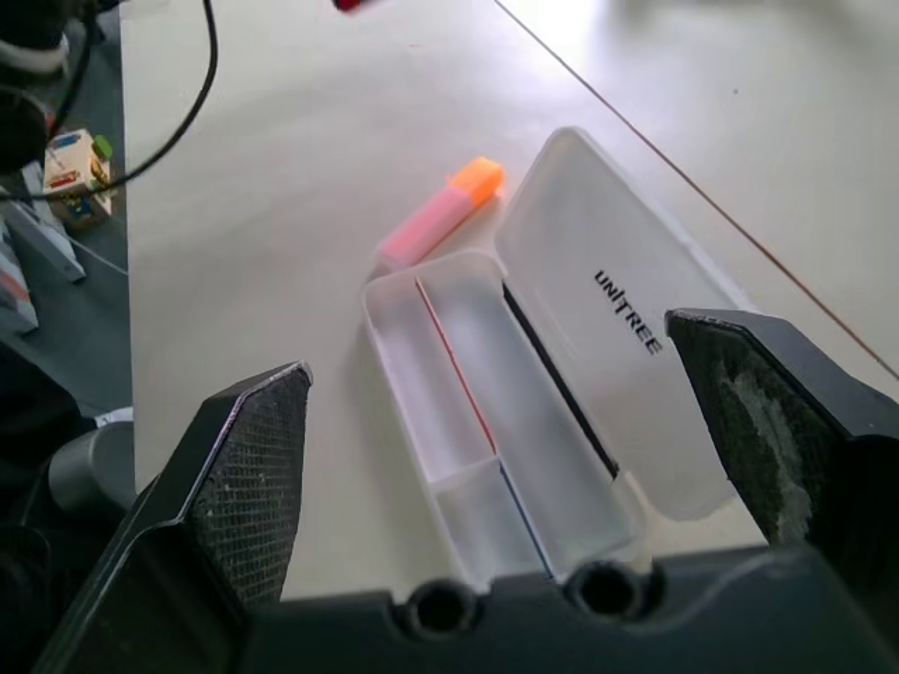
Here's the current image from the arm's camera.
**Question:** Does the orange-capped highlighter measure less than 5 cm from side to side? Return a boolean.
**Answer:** True

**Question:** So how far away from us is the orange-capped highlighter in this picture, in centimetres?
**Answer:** The camera is 38.1 cm from the orange-capped highlighter.

